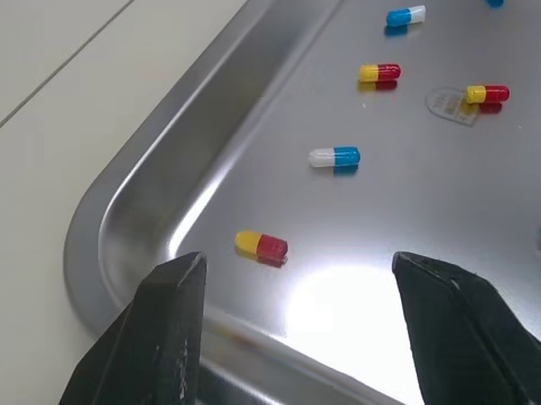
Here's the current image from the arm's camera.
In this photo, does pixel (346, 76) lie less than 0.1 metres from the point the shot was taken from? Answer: nope
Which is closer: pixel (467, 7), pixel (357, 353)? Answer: pixel (357, 353)
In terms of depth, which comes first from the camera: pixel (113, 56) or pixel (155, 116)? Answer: pixel (155, 116)
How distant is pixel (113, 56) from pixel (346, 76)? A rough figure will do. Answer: 0.11 metres
